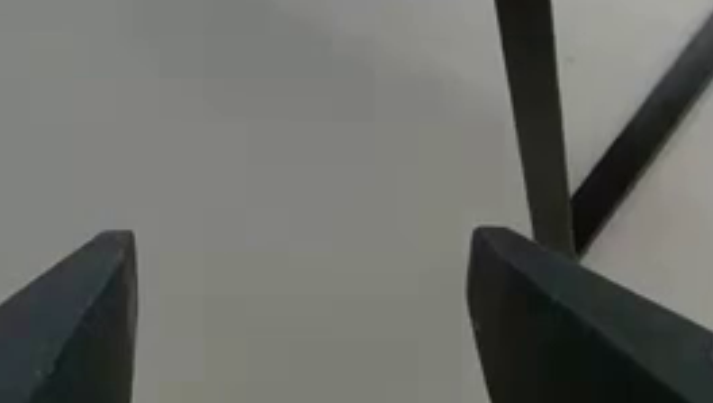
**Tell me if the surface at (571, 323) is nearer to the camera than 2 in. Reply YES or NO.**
NO

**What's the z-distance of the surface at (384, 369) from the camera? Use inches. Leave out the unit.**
9.0

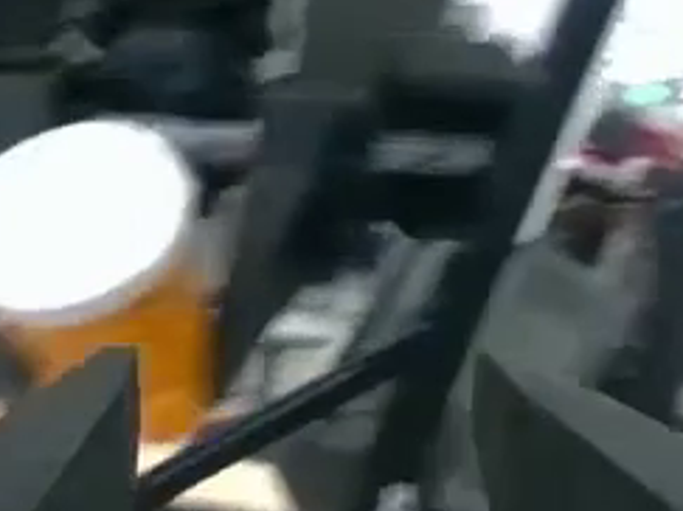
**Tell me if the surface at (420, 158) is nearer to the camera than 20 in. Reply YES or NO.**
YES

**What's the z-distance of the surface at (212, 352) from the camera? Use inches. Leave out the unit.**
7.7

